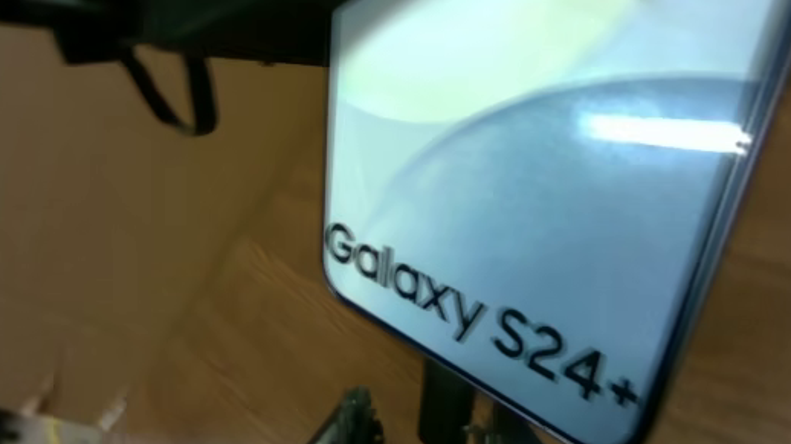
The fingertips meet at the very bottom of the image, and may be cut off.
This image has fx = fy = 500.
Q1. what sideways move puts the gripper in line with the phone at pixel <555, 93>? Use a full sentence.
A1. For the fingers to line up with the phone at pixel <555, 93>, the hand should shift 1.5 centimeters right.

